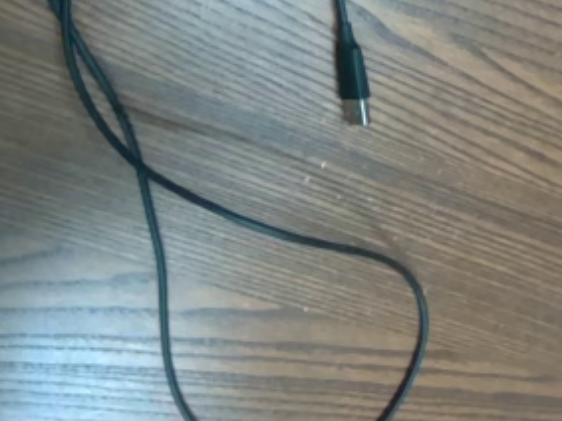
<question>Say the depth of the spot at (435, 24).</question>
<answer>around 315 millimetres</answer>
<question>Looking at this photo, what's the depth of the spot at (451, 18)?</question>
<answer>around 316 millimetres</answer>
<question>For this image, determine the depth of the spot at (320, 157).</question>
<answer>around 325 millimetres</answer>
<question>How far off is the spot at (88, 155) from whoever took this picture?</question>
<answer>around 298 millimetres</answer>
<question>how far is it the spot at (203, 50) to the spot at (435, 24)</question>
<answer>around 116 millimetres</answer>
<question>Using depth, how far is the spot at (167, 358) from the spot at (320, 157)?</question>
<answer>around 131 millimetres</answer>
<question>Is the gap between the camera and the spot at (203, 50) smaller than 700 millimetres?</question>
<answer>yes</answer>
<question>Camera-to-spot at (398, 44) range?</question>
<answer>around 314 millimetres</answer>
